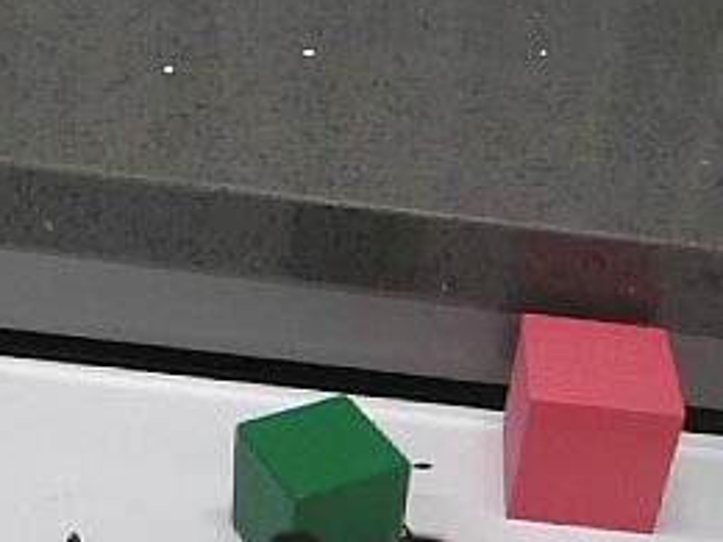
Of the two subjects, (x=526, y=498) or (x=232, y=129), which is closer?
(x=526, y=498)

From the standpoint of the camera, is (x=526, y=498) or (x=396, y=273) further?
(x=396, y=273)

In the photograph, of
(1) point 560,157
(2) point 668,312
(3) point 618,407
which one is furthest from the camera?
(1) point 560,157

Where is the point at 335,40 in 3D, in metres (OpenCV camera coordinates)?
(-0.013, -0.117, 0.695)

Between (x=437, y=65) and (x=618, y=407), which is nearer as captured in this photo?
(x=618, y=407)

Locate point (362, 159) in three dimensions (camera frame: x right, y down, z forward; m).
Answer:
(0.001, -0.048, 0.585)

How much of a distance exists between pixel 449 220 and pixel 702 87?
206 mm

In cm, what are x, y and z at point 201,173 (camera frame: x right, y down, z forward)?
(-6.5, -4.0, 55.9)

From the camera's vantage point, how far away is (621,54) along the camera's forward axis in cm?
71.6

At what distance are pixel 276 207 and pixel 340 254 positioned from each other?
0.033m

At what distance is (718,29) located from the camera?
2.502ft

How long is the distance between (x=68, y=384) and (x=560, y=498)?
0.214 metres

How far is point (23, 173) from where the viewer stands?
0.555 m

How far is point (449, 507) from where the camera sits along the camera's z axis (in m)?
0.539

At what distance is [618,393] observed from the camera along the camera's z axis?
515mm

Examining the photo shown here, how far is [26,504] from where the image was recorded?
0.519 m

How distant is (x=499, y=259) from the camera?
0.557 m

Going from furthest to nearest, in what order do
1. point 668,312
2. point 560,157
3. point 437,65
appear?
point 437,65, point 560,157, point 668,312

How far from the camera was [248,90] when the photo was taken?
63.3 centimetres

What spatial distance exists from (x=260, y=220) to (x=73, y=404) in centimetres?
11.1

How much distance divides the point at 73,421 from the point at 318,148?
0.155 metres

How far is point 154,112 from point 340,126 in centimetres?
8.2

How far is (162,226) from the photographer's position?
0.562 metres
